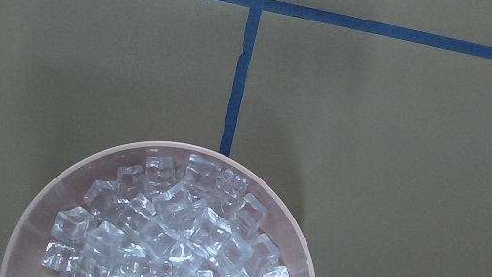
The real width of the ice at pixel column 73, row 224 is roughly 25 millimeters.
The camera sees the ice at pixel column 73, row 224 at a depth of 329 millimeters.
